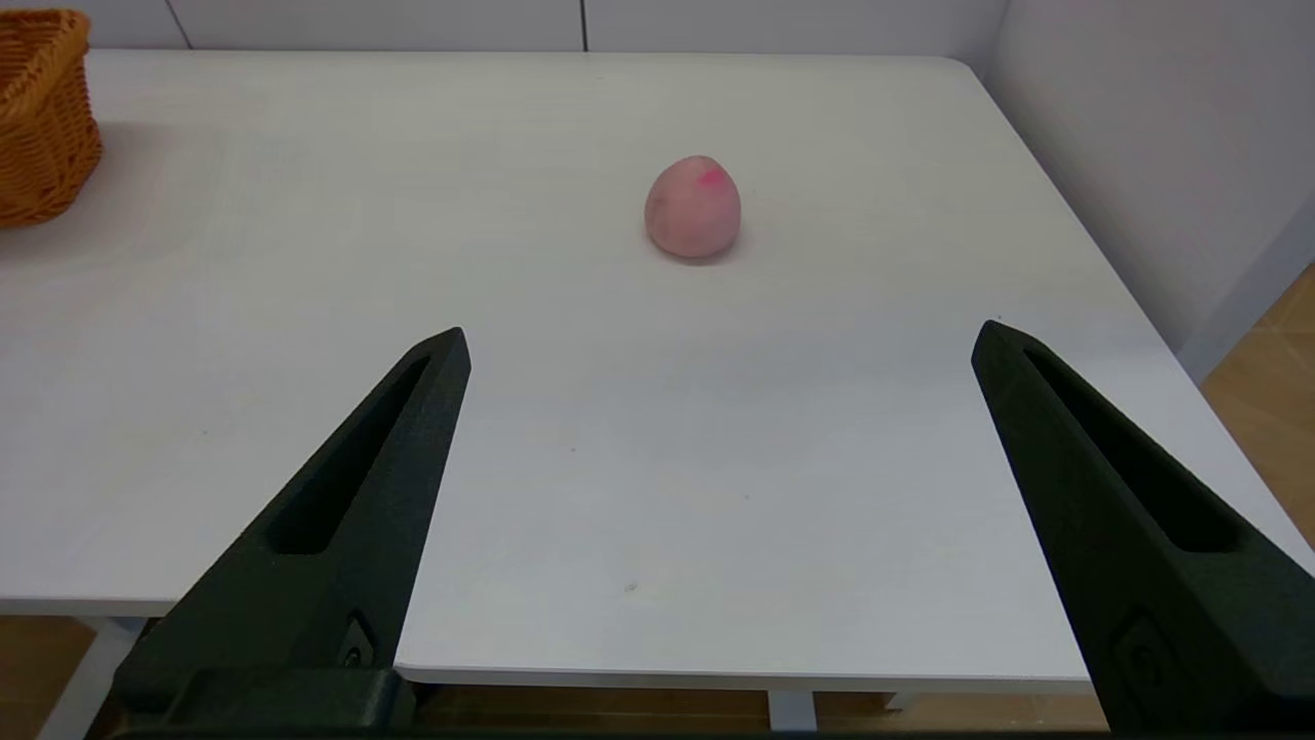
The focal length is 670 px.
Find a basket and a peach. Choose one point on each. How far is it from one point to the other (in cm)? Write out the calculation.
Basket: pixel (42, 114), depth ≈ 43.3 cm
Peach: pixel (691, 206), depth ≈ 38.9 cm
Gap across the image ≈ 42.8 cm
Depth gap = 43.3 - 38.9 = 4.4 cm
Distance = sqrt(gap across the image^2 + depth gap^2) = sqrt(42.8^2 + 4.4^2) = 43.0 cm
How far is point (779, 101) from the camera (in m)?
0.56
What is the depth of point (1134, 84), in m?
0.43
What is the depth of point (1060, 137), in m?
0.50
